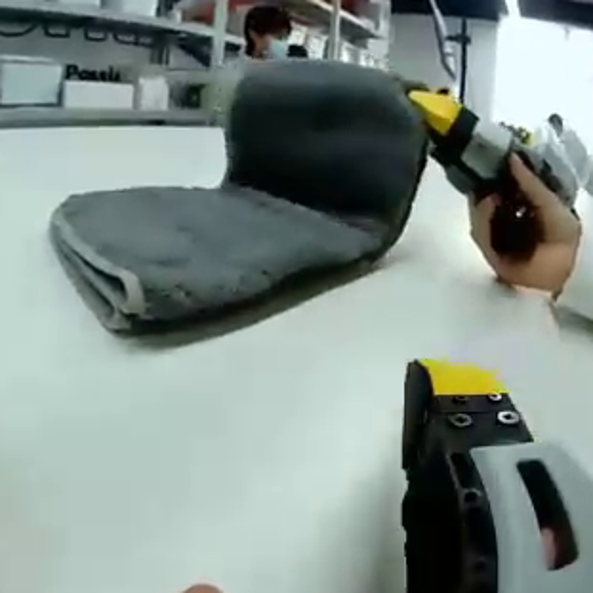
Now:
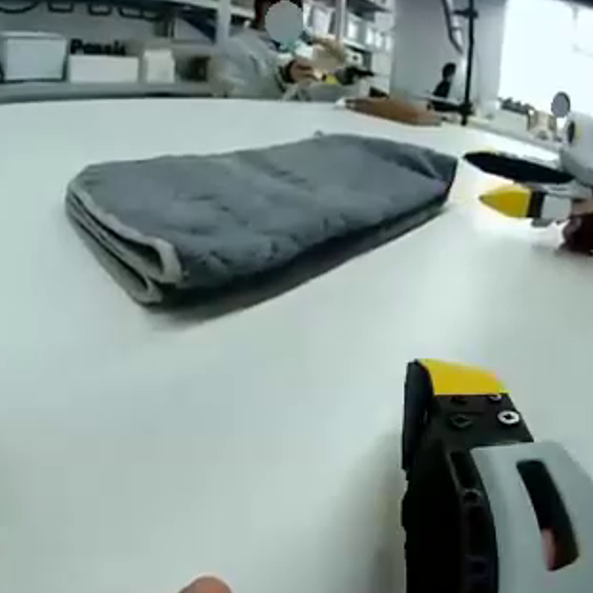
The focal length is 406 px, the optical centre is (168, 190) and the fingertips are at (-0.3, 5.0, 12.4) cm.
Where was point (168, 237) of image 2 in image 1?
[137, 269]
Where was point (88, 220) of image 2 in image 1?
[67, 249]
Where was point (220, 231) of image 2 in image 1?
[190, 264]
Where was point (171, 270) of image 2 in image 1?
[134, 301]
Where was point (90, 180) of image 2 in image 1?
[71, 210]
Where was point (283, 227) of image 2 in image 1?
[254, 261]
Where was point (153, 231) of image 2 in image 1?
[123, 262]
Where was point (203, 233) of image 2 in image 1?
[172, 265]
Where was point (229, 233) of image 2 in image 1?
[199, 266]
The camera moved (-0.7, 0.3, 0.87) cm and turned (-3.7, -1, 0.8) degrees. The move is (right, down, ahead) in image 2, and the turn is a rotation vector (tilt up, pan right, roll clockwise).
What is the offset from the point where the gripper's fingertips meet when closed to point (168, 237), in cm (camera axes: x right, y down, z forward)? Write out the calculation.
Match in image 1: (137, 269)
Lens distortion: too large to triangulate
Estimated depth: about 17.9 cm
Right of the camera = (x - centre x) * depth / focal length = (168 - 168) * 17.9 / 406 = 0.0 cm
Down from the camera = (y - centre y) * depth / focal length = (237 - 190) * 17.9 / 406 = 2.1 cm
From the fingertips = (right, down, depth) - fingertips = (0.0, 2.1, 17.9) - (-0.3, 5.0, 12.4) = (0.3, -2.9, 5.5) cm
Is that point where the fingertips would close? no
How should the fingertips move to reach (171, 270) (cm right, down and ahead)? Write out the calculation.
Match in image 1: (134, 301)
Lens distortion: too large to triangulate
Estimated depth: about 16.6 cm
Right of the camera = (x - centre x) * depth / focal length = (171 - 168) * 16.6 / 406 = 0.1 cm
Down from the camera = (y - centre y) * depth / focal length = (270 - 190) * 16.6 / 406 = 3.3 cm
From the fingertips = (right, down, depth) - fingertips = (0.1, 3.3, 16.6) - (-0.3, 5.0, 12.4) = (0.4, -1.7, 4.2) cm
Is that point where the fingertips would close? no
